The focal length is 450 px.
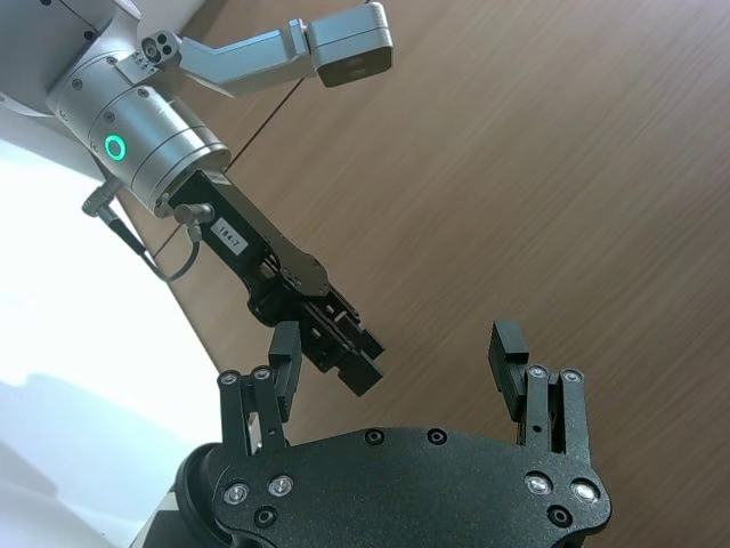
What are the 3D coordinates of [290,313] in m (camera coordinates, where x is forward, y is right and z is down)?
(0.234, -0.040, 0.021)

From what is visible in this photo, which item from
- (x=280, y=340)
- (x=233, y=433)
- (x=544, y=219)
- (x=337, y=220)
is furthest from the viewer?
(x=337, y=220)

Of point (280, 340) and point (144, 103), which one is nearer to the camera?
point (280, 340)

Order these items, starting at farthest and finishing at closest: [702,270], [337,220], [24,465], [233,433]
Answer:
[337,220], [702,270], [24,465], [233,433]

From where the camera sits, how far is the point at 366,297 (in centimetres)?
54.2

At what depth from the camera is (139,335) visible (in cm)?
55.2

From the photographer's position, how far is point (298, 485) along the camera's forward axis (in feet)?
0.365

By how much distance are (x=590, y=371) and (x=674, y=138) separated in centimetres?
24.6

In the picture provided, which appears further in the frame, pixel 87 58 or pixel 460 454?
pixel 87 58

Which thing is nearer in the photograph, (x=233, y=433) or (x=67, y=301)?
(x=233, y=433)

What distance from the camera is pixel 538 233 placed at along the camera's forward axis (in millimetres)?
472

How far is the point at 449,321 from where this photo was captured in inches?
19.22

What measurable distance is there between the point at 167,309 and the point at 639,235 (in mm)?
601

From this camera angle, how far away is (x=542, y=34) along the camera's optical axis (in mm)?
539

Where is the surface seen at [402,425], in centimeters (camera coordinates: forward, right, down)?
(48.2, 3.8, 16.4)

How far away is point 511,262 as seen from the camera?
476mm

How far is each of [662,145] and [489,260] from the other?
0.663 ft

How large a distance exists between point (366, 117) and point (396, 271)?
0.235m

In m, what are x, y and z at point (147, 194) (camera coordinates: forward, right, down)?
(0.242, -0.119, -0.043)

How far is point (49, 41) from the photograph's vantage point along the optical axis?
0.757 ft

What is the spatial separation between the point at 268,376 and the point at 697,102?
505 mm

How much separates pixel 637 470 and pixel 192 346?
1.746 feet

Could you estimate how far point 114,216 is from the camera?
268 millimetres
